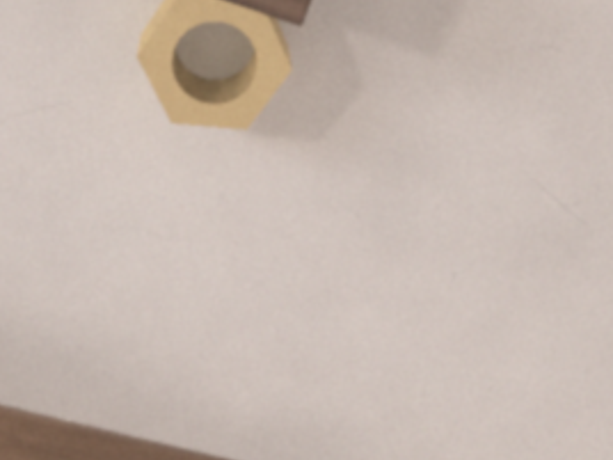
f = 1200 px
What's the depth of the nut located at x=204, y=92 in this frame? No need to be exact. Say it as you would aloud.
Thirty-six centimetres.
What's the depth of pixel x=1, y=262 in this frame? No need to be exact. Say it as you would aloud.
Thirty-nine centimetres.
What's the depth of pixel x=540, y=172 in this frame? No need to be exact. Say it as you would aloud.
Thirty-nine centimetres.
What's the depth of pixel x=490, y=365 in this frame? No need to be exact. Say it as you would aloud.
Forty-two centimetres.
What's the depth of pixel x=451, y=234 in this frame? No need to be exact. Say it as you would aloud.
Forty centimetres.
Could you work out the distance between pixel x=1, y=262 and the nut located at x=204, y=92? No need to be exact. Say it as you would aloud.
Nine centimetres.
